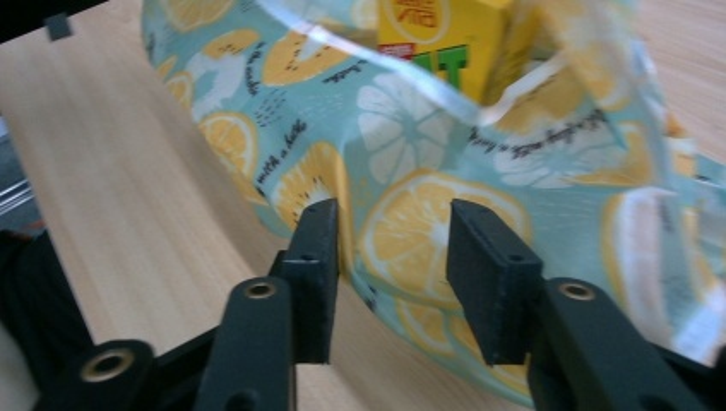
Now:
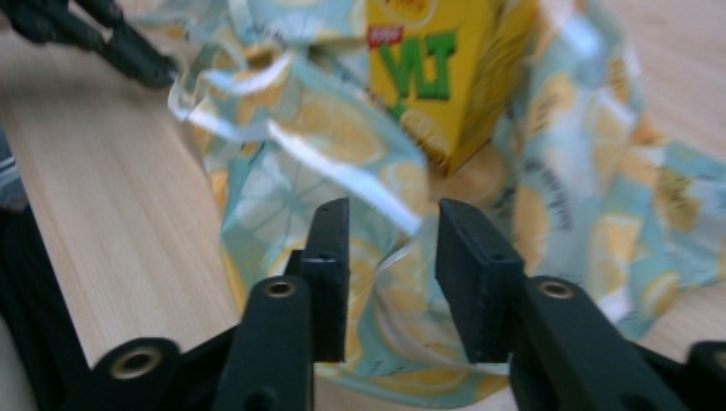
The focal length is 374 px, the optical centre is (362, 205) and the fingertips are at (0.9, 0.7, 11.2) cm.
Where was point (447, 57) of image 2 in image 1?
[459, 70]
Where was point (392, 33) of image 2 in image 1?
[404, 52]
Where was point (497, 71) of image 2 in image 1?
[504, 81]
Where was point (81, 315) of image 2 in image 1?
[101, 333]
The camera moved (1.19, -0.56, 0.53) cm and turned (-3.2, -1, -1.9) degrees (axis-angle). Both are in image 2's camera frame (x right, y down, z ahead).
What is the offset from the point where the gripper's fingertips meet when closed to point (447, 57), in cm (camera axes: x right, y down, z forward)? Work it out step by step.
Match in image 1: (459, 70)
Lens distortion: small
Corrected for the turn = (459, 70) rotated by (3.2, 1, 1.9) degrees = (473, 49)
Disparity in x = 473 − 447 = 26 px
Pixels from centre = 473 − 362 = 111 px
Depth = (focal length × move right − pixels from centre × move ahead) / disparity = (374 × 1.19 − 111 × 0.53) / 26 = (445.06 − 58.83) / 26 = 386.23 / 26 = 14.9 cm
Right of the camera = (x − centre x) × depth / focal length = (447 − 362) × 14.9 / 374 = 3.4 cm
Down from the camera = (y − centre y) × depth / focal length = (57 − 205) × 14.9 / 374 = -5.9 cm
From the fingertips = (right, down, depth) − fingertips = (3.4, -5.9, 14.9) − (0.9, 0.7, 11.2) = (2.5, -6.6, 3.7) cm
Is that point where the fingertips would close? no
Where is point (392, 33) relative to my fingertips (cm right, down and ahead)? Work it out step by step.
Match in image 1: (404, 52)
Lens distortion: small
Corrected for the turn = (404, 52) rotated by (3.2, 1, 1.9) degrees = (417, 28)
Disparity in x = 417 − 392 = 25 px
Pixels from centre = 417 − 362 = 55 px
Depth = (focal length × move right − pixels from centre × move ahead) / disparity = (374 × 1.19 − 55 × 0.53) / 25 = (445.06 − 29.15) / 25 = 415.91 / 25 = 16.6 cm
Right of the camera = (x − centre x) × depth / focal length = (392 − 362) × 16.6 / 374 = 1.3 cm
Down from the camera = (y − centre y) × depth / focal length = (33 − 205) × 16.6 / 374 = -7.6 cm
From the fingertips = (right, down, depth) − fingertips = (1.3, -7.6, 16.6) − (0.9, 0.7, 11.2) = (0.4, -8.3, 5.4) cm
Is that point where the fingertips would close? no
